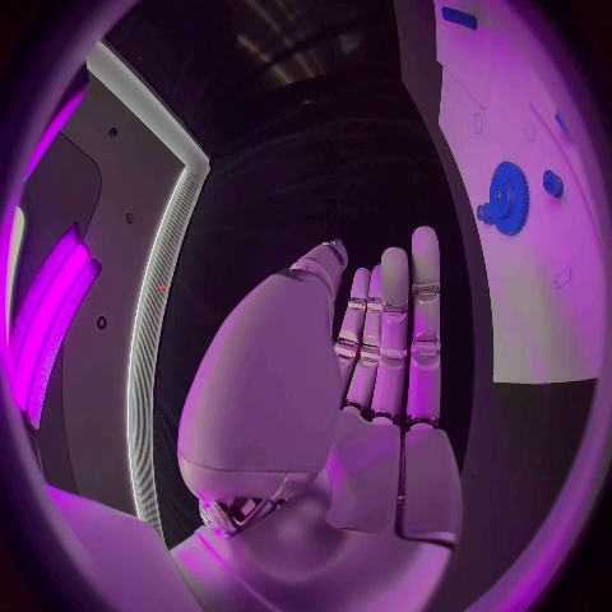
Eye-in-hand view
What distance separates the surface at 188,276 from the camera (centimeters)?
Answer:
111.0
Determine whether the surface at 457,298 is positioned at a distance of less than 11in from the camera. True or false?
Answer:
false
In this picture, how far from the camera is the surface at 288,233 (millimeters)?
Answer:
837
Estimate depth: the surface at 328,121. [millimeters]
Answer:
914
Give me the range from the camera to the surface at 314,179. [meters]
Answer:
0.851
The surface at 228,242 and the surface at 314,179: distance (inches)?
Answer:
23.3
